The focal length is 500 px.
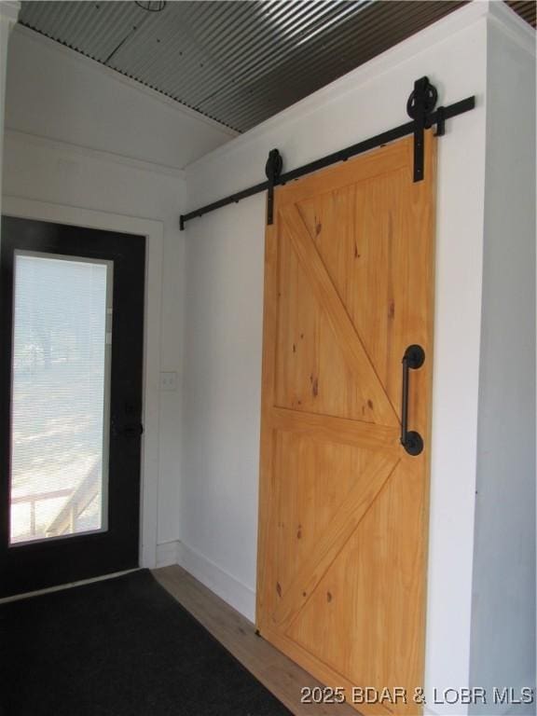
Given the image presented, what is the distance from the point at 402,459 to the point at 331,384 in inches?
17.6

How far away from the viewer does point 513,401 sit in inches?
68.9

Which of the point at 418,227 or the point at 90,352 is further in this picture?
the point at 90,352

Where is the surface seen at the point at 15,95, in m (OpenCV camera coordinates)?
(-1.37, -1.42, 2.69)

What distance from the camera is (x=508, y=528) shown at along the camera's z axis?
1.75 m

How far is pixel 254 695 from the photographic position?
79.8 inches

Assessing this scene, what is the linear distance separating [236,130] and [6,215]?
1.57m

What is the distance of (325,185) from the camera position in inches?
84.0

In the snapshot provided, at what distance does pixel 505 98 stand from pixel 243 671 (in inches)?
97.0

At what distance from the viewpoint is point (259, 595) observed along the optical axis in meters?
2.47

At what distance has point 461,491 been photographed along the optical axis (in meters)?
1.65

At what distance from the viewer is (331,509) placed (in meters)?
2.10

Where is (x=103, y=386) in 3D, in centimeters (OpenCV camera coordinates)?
(-100, 17, 300)

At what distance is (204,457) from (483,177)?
7.00 feet

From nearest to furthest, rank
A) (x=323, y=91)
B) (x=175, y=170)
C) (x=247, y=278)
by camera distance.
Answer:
(x=323, y=91) < (x=247, y=278) < (x=175, y=170)

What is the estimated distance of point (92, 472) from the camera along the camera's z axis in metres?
2.97

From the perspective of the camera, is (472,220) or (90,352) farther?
(90,352)

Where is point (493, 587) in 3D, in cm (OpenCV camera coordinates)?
(76, 78, 169)

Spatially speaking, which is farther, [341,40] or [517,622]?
[341,40]

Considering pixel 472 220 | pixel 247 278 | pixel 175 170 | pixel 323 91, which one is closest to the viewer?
pixel 472 220

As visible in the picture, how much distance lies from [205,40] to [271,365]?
1.72m

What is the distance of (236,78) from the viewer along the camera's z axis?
9.34 feet

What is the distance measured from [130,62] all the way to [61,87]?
412 millimetres
